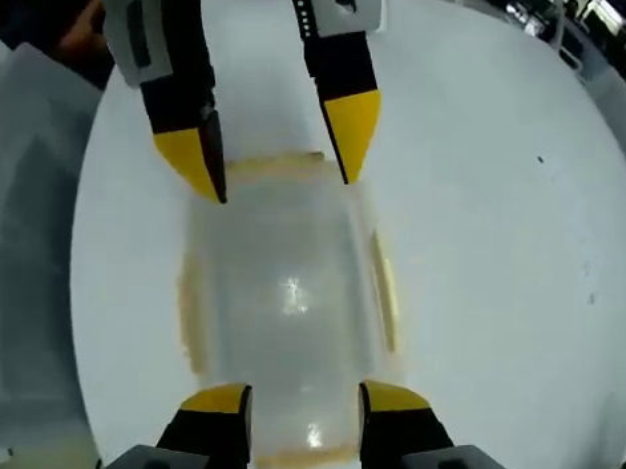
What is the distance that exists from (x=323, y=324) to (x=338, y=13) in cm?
19.6

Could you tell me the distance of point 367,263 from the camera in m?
0.23

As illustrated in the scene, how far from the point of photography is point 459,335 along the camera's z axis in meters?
0.21

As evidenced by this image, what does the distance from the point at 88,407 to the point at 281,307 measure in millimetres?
215

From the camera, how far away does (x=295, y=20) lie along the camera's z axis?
13.55 inches

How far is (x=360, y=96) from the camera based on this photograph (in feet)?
0.30

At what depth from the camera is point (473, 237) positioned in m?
0.24

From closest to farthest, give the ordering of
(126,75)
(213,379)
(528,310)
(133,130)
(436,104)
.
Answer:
(126,75) < (213,379) < (528,310) < (133,130) < (436,104)

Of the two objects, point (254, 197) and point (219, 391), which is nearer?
point (219, 391)

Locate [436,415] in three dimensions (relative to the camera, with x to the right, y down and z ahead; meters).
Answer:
(0.108, 0.152, 0.187)

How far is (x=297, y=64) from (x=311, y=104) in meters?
0.08

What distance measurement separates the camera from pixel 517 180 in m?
0.28

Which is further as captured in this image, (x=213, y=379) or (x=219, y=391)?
(x=213, y=379)

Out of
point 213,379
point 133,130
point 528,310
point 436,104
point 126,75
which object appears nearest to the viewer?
point 126,75

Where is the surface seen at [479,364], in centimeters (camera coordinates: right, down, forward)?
(15.2, 11.5, 20.3)

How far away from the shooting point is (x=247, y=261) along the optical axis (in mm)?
219

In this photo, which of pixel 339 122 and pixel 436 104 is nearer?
pixel 339 122

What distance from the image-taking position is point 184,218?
0.23 meters

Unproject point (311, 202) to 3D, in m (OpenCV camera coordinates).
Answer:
(-0.001, -0.027, 0.240)

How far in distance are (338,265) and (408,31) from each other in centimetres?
42.0

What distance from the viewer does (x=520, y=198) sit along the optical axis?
0.27 meters

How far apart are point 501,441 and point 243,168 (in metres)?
0.38

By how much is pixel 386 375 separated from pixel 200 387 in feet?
0.48
